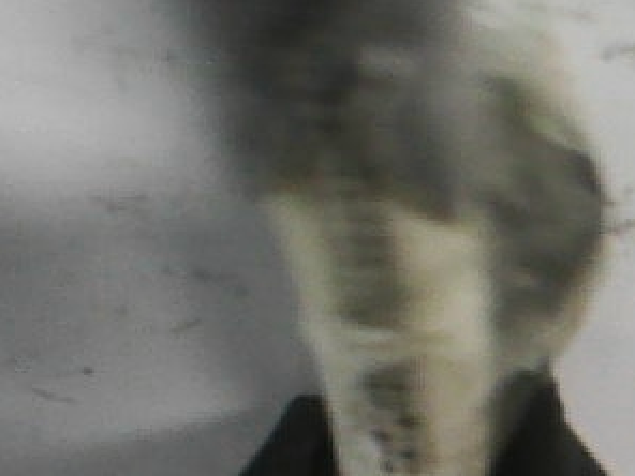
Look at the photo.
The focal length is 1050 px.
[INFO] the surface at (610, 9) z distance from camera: 9.2 centimeters
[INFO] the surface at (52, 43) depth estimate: 10.3 centimeters
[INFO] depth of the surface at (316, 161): 9.6 centimeters
